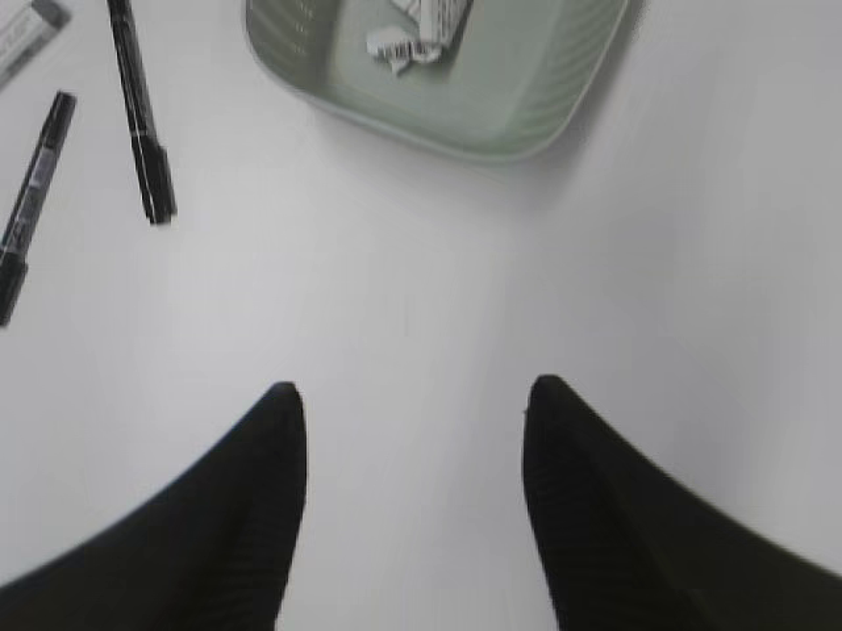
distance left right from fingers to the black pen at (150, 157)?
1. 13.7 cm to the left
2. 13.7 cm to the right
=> 1
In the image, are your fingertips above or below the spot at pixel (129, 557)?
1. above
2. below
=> 1
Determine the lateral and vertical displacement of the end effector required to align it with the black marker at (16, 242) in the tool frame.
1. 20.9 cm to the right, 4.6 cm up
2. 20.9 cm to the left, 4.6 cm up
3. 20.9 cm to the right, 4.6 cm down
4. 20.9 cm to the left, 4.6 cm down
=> 4
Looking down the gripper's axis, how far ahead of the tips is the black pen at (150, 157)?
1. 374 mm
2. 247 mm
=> 2
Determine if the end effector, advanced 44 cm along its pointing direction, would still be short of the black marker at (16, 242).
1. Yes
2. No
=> 2
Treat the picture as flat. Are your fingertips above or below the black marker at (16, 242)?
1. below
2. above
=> 1
